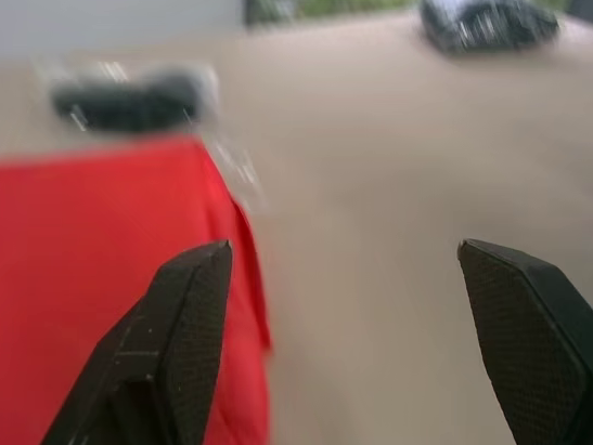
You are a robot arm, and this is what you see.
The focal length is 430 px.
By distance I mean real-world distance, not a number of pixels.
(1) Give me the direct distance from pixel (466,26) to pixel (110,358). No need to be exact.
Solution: 64 cm
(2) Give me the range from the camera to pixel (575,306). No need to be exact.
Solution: 7 cm
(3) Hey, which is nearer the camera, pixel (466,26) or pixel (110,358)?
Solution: Pixel (110,358)
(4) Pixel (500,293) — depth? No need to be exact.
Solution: 8 cm
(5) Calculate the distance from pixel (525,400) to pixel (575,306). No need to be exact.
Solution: 2 cm
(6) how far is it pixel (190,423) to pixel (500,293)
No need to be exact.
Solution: 6 cm
